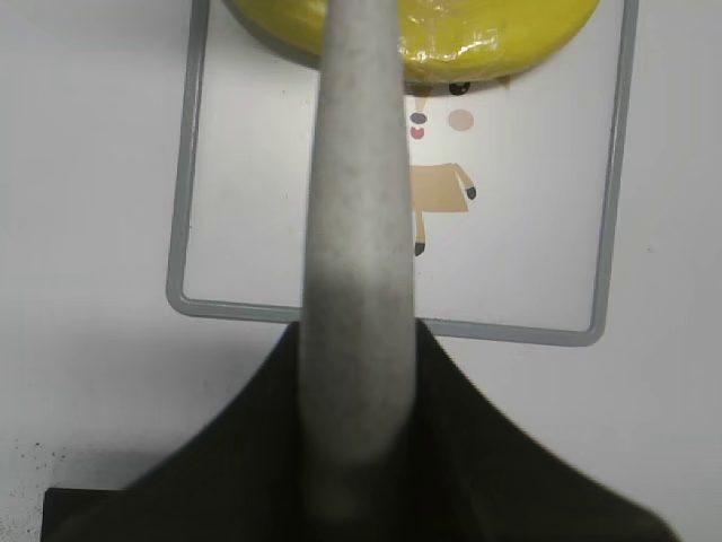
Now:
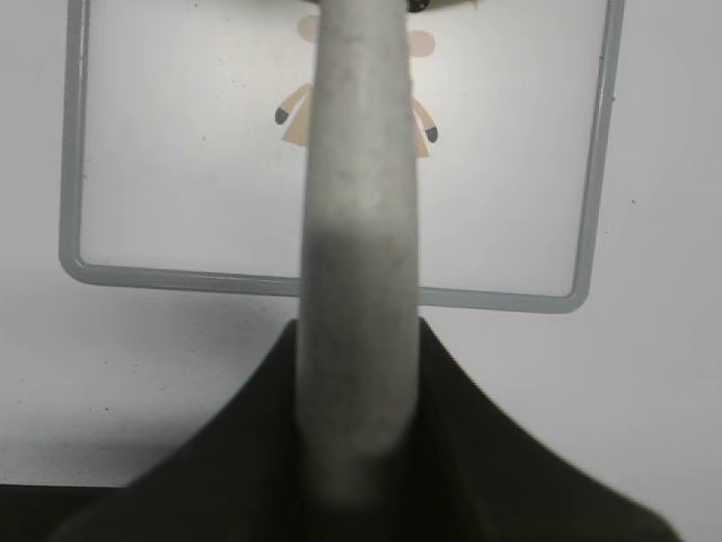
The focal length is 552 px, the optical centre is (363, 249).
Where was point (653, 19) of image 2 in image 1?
[653, 101]
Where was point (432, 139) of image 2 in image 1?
[471, 197]
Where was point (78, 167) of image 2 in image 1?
[185, 220]
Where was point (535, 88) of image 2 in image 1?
[556, 157]
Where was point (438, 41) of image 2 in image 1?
[476, 117]
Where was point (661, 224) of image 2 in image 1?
[665, 269]
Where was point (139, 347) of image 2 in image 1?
[226, 369]
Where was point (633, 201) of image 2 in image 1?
[641, 250]
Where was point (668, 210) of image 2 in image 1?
[671, 258]
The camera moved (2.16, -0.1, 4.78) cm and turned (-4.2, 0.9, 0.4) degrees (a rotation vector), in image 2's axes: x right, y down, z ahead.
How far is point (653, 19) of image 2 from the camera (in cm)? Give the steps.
Same point in image 1: (653, 101)
Lens distortion: small
With the camera's turn undone = (653, 101) rotated by (4.2, -0.9, -0.4) degrees = (647, 56)
Parallax in y = 56 - 19 = 37 px
Pixels from centre = 56 - 249 = -193 px
Depth = (focal length * move down - pixels from centre * move ahead) / parallax = (552 * (-0.1) - (-193) * 4.78) / 37 = (-55.2 - (-922.54)) / 37 = 867.34 / 37 = 23.4 cm
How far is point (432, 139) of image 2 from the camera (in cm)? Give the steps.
Same point in image 1: (471, 197)
Lens distortion: small
With the camera's turn undone = (471, 197) rotated by (4.2, -0.9, -0.4) degrees = (463, 155)
Parallax in x = 463 - 432 = 31 px
Pixels from centre = 463 - 363 = 100 px
Depth = (focal length * move right - pixels from centre * move ahead) / parallax = (552 * 2.16 - 100 * 4.78) / 31 = (1192.32 - 478) / 31 = 714.32 / 31 = 23.0 cm
